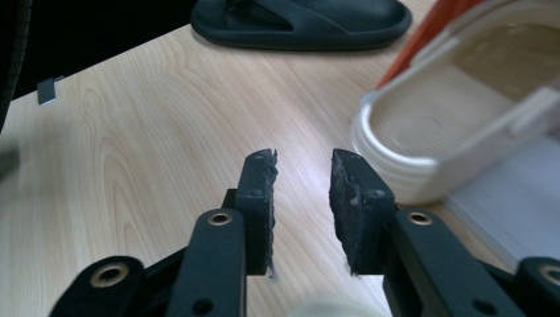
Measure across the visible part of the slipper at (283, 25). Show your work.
Real size ≈ 26.9 cm
Endpoints: (192, 25), (408, 25)
Apparent size = 408 - 192 = 216 px
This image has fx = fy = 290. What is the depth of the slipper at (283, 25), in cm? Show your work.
Depth = focal length * real size / apparent size = 290 * 26.9 / 216 = 36.1 cm
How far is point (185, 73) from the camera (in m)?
0.354
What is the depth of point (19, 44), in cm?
22.1
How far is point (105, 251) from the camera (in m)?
0.238
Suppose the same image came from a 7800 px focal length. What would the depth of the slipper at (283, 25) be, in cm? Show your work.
Depth = focal length * real size / apparent size = 7800 * 26.9 / 216 = 971.4 cm
